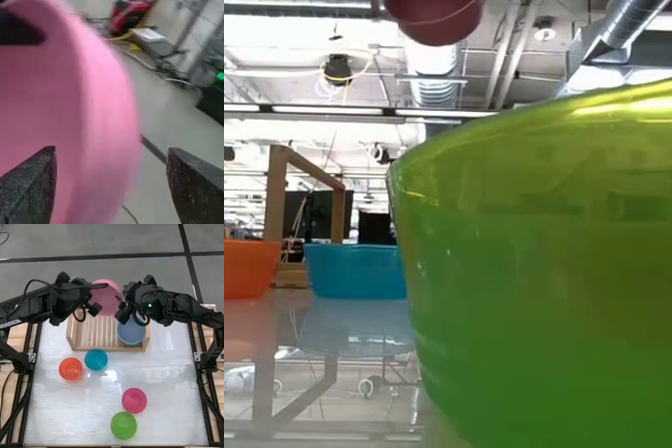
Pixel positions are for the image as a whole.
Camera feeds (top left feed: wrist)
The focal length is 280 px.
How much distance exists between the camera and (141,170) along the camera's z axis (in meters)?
1.959

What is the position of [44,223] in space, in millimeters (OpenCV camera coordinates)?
(-21, 35, 86)

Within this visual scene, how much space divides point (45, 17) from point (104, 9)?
435.6cm

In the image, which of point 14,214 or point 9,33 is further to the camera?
point 9,33

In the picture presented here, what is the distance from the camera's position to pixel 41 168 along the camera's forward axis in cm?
8.4

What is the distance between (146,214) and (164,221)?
121 mm

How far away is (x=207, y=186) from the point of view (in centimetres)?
7.8

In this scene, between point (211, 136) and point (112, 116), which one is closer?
point (112, 116)

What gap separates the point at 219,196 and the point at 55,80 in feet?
0.478

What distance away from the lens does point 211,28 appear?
3283 mm

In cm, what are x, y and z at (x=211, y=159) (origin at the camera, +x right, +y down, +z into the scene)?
(80.6, 38.7, 238.1)

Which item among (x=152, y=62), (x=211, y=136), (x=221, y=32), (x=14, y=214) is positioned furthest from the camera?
(x=152, y=62)

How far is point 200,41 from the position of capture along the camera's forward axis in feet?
11.255

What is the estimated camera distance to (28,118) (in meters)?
0.216

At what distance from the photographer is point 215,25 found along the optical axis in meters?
3.093

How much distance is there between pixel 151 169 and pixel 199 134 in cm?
79.5

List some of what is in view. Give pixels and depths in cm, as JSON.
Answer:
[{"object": "pink bowl", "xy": [40, 118], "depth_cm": 21.0}]

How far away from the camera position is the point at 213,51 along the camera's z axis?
9.740 ft
